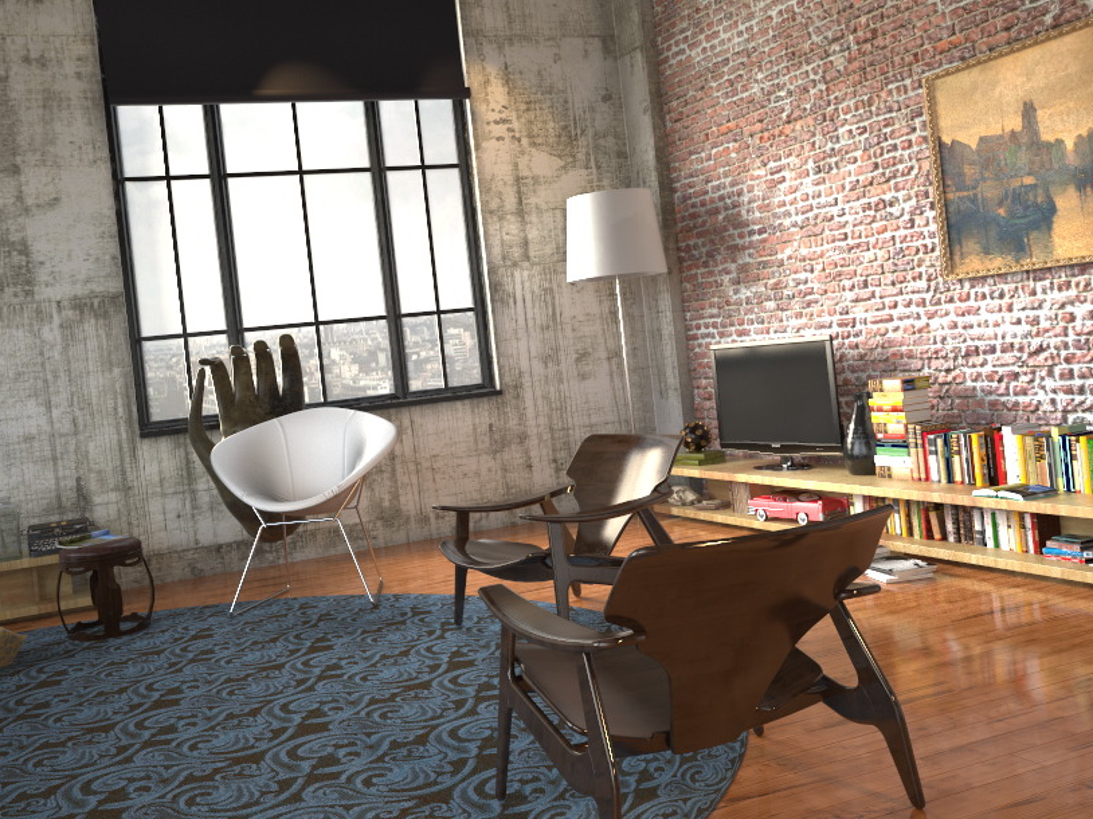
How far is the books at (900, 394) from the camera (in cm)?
633.3
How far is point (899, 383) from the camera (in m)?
6.305
